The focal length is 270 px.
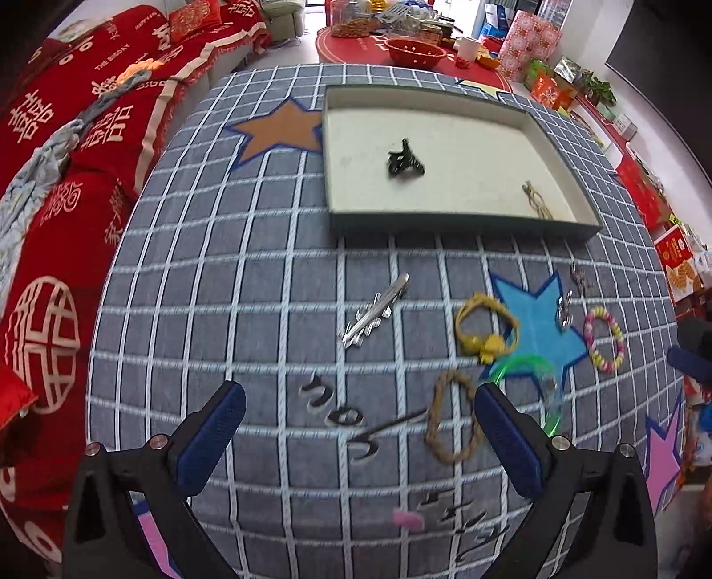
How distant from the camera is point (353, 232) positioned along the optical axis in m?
0.199

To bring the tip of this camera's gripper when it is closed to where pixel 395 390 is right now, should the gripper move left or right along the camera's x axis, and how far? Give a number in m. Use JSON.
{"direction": "right", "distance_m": 0.024}

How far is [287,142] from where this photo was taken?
0.249 meters

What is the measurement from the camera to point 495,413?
87 millimetres

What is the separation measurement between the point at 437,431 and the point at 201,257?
22.4cm

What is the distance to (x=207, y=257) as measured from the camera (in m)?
0.199

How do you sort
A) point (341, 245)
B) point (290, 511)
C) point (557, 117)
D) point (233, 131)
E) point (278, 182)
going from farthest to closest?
point (557, 117) > point (233, 131) > point (278, 182) > point (341, 245) > point (290, 511)

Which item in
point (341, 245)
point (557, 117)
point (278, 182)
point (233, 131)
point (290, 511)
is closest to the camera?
point (290, 511)

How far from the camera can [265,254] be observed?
201mm

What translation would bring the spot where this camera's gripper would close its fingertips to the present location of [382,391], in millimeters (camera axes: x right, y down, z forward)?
(15, 21, 42)

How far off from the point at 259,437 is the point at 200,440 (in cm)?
10.1

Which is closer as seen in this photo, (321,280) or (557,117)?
(321,280)

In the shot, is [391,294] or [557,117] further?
[557,117]

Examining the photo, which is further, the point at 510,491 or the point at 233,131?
the point at 233,131

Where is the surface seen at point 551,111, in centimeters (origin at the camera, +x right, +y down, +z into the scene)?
(38.9, -39.3, 34.8)

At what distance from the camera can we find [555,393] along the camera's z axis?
163 mm

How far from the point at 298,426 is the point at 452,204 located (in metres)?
0.216

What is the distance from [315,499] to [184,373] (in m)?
0.128

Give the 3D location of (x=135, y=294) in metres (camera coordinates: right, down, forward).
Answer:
(-0.201, -0.010, 0.186)

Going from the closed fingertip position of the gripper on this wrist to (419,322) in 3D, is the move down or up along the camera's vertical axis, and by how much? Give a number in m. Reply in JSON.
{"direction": "up", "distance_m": 0.022}

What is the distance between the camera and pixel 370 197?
0.725ft

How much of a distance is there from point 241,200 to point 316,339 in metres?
0.145

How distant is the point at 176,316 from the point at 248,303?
0.213 ft

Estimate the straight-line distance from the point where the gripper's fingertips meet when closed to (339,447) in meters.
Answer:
0.064

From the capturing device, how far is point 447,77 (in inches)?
13.39

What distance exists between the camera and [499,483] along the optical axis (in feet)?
0.493

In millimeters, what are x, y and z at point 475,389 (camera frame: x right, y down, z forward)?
(81, 59, 172)
